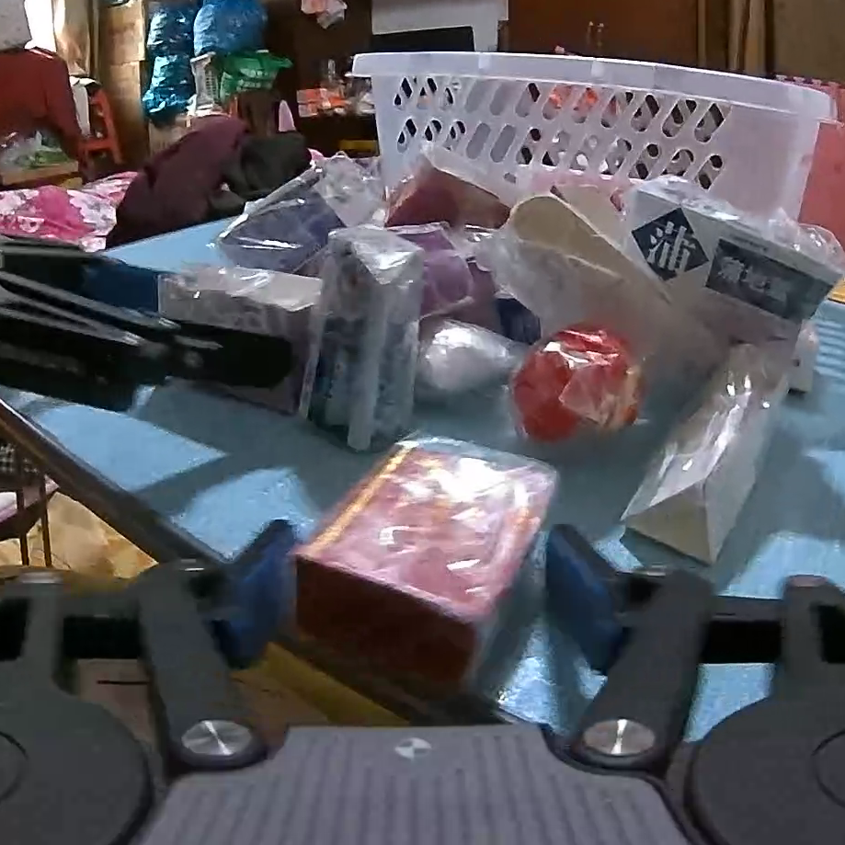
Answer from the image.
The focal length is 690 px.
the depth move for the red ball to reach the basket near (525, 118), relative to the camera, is farther
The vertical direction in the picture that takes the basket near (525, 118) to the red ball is down.
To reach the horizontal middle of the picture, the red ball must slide left.
